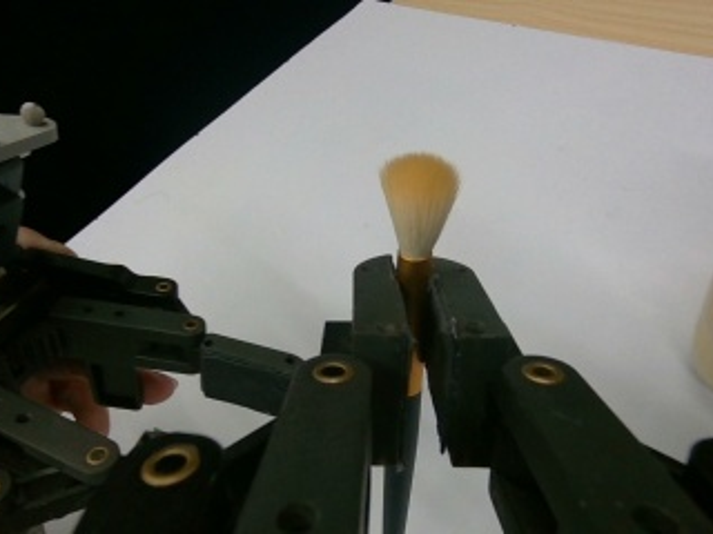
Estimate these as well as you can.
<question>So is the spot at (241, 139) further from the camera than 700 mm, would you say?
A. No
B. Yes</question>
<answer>A</answer>
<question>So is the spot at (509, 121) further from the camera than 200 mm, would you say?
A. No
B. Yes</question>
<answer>B</answer>
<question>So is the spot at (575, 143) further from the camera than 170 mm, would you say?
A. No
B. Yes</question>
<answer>B</answer>
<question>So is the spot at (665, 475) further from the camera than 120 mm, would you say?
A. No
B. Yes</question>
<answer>A</answer>
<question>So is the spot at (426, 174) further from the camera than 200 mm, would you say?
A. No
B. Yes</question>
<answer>A</answer>
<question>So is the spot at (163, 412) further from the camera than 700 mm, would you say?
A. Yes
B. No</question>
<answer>B</answer>
